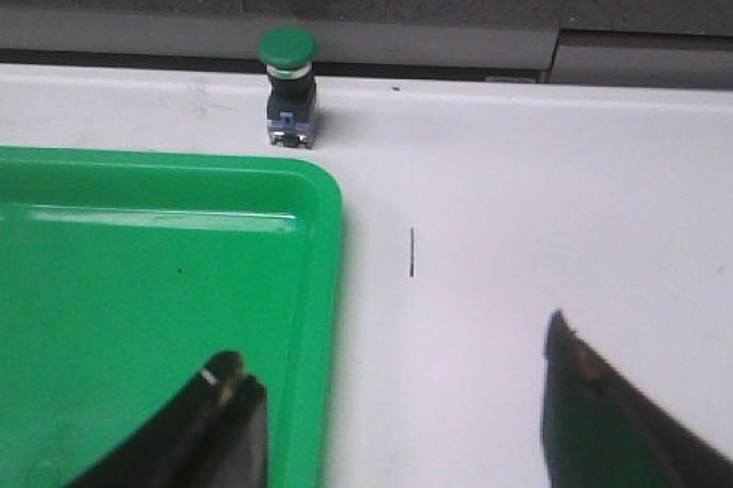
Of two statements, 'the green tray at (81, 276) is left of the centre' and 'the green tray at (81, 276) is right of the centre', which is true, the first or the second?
The first.
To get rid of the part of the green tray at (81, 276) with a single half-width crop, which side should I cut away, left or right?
Left.
